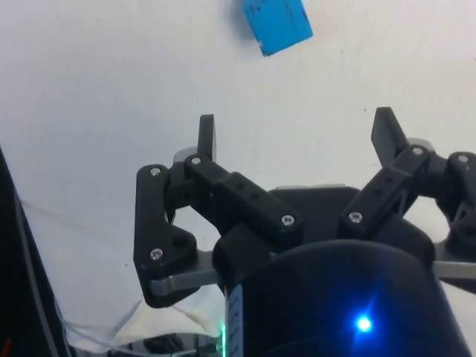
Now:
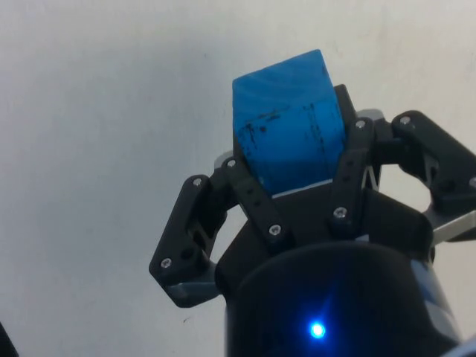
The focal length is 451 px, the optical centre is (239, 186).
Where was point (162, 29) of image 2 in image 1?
out of view
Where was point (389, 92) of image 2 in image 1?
out of view
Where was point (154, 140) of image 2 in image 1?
out of view
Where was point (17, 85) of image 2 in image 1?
out of view
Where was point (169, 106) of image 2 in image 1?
out of view
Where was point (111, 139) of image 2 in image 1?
out of view
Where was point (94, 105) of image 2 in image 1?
out of view
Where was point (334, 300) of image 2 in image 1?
on the gripper
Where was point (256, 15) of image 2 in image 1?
out of view
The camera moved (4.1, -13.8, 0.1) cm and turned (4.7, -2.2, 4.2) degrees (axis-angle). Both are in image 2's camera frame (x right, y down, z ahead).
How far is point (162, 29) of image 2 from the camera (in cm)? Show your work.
Same point in image 1: out of view, so can't triangulate
Depth ≈ 36.3 cm
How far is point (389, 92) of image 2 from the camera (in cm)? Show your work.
Same point in image 1: out of view, so can't triangulate
Depth ≈ 40.2 cm
